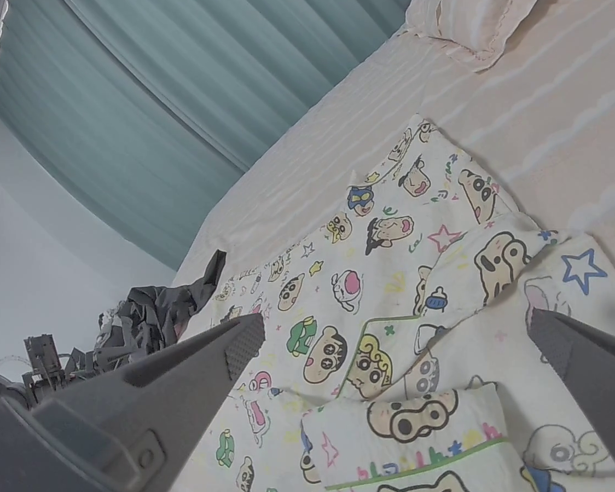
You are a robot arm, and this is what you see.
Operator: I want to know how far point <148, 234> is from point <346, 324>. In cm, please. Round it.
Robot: Approximately 268 cm
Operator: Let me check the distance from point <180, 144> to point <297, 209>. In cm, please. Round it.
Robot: Approximately 166 cm
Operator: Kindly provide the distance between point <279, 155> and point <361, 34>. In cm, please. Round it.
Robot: Approximately 82 cm
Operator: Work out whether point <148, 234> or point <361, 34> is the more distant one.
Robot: Point <148, 234>
